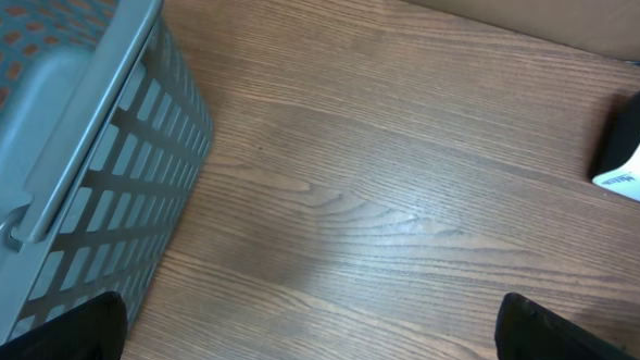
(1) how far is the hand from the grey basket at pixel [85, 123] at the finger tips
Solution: roughly 0.126 m
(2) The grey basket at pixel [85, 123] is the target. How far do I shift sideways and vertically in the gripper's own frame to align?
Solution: left 0.095 m and up 0.031 m
